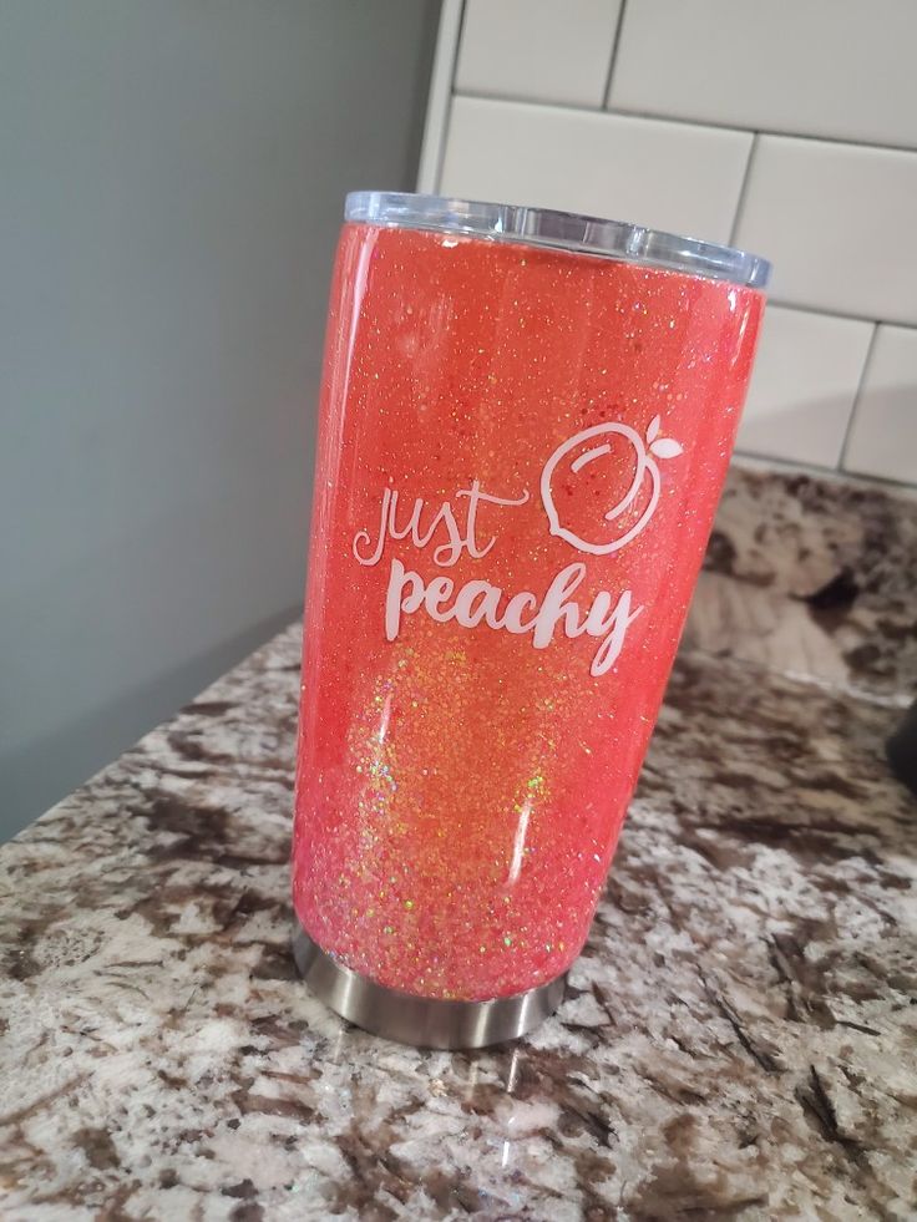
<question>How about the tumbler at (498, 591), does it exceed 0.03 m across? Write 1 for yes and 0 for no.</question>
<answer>1</answer>
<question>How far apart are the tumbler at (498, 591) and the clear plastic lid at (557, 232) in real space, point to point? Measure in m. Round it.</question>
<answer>Straight line: 0.07 m.</answer>
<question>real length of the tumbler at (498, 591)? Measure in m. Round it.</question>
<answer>About 0.18 m, I think.</answer>
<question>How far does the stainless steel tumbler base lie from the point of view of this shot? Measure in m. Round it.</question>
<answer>Estimated at 0.30 m.</answer>
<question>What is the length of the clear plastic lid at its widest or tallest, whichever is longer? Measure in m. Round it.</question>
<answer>My estimate is 0.09 m.</answer>
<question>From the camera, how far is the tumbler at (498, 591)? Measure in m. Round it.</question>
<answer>The camera is 0.26 m from the tumbler at (498, 591).</answer>
